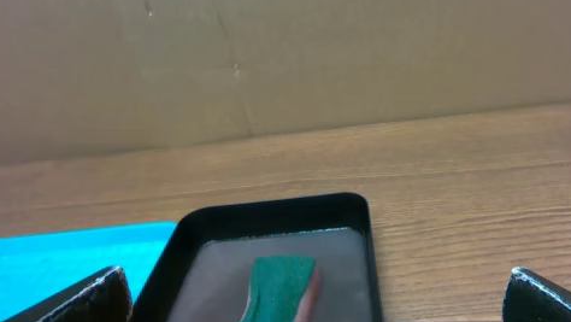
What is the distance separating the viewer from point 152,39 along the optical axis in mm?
596

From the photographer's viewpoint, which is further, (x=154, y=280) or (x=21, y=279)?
(x=21, y=279)

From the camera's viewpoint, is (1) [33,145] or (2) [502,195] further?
(1) [33,145]

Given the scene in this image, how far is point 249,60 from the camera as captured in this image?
1.952 feet

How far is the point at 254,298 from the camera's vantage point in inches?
12.12

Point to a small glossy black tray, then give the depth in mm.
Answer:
[276, 224], 407 mm

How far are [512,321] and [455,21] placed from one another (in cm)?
52.7

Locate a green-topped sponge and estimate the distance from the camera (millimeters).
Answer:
(271, 303), 298 millimeters

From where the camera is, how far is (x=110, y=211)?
0.532m

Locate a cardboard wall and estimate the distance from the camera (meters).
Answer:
(295,25), 0.558 meters

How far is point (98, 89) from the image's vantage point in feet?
2.149

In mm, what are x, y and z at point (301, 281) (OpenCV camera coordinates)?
(14, 94, 310)

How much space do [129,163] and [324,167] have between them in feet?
1.112

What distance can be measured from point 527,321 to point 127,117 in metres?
0.682

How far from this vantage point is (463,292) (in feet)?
0.998

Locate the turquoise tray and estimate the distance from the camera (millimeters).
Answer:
(42,255), 468 millimeters

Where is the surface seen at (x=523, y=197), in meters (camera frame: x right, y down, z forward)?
(0.246, 0.038, 0.387)

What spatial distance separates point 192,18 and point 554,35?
0.520m

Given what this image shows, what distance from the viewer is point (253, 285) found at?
31.9cm

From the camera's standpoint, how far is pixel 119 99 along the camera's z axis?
65.9 centimetres

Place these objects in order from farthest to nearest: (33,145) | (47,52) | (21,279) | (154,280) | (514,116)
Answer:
(33,145)
(47,52)
(514,116)
(21,279)
(154,280)
